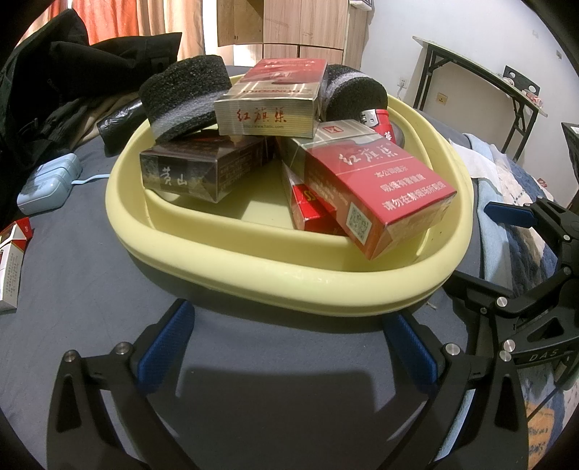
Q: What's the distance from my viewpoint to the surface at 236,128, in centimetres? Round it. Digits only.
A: 10
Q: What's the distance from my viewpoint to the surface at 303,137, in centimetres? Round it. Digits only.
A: 10
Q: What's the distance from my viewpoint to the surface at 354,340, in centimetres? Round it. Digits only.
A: 10
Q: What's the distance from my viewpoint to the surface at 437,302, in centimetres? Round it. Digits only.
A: 11
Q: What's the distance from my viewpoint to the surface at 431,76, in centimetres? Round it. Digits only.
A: 111
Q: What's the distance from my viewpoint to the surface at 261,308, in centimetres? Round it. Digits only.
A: 11
